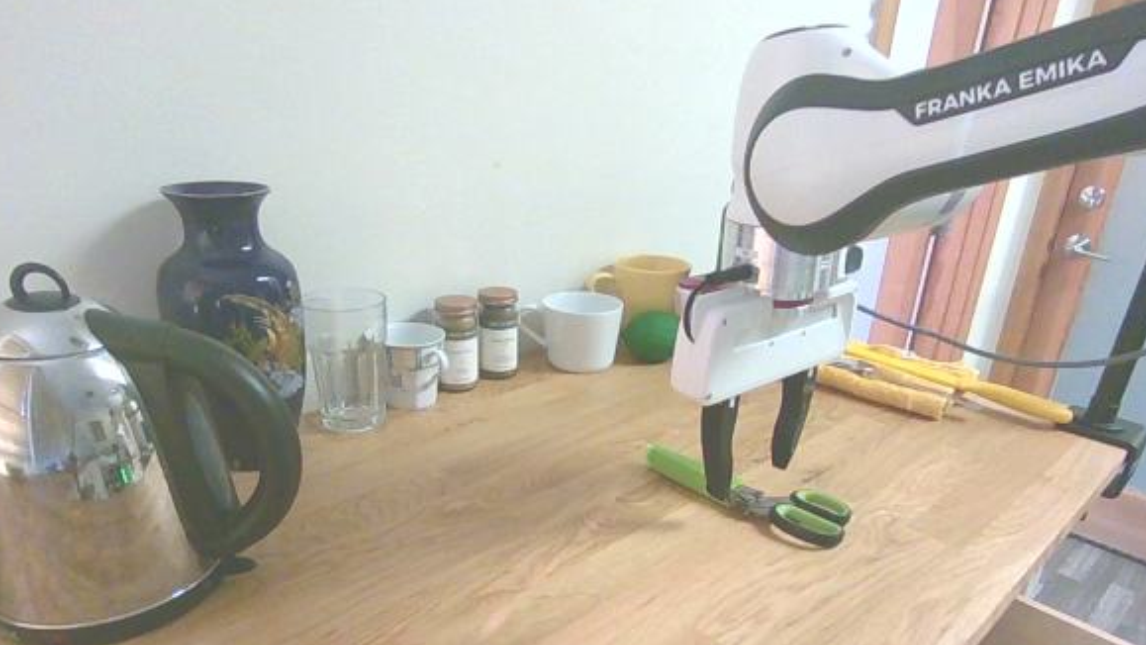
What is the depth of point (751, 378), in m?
0.597
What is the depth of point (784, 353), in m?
0.617
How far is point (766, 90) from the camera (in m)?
0.523
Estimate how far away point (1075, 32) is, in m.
0.339
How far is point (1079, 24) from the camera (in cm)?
33.8
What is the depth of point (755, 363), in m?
0.593
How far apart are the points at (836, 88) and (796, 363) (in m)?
0.262
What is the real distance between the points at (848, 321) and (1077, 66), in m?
0.333
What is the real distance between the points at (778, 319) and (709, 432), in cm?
10.5
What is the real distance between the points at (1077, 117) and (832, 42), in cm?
20.3
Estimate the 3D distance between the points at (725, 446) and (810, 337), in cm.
11.8
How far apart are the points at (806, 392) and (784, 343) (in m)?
0.080
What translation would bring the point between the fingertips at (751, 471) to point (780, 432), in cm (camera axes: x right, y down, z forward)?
3.0, -3.5, 1.4
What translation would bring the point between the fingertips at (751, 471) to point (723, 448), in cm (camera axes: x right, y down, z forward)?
-3.5, -2.3, -5.7
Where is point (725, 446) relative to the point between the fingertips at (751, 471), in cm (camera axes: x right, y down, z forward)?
-3.4, -2.5, -6.0
